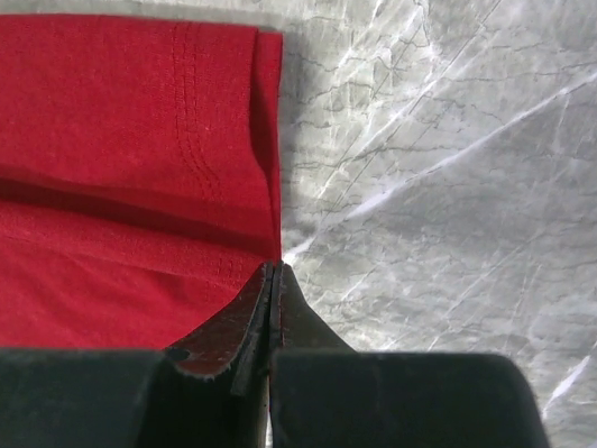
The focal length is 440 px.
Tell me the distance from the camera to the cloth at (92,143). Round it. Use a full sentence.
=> The cloth at (92,143) appears at a camera distance of 0.16 m.
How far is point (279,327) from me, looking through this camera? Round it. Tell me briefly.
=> Along the camera's viewing axis, point (279,327) is 0.09 m out.
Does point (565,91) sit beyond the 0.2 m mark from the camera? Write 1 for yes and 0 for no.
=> 0
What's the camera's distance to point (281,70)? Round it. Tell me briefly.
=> Point (281,70) appears at a camera distance of 0.14 m.
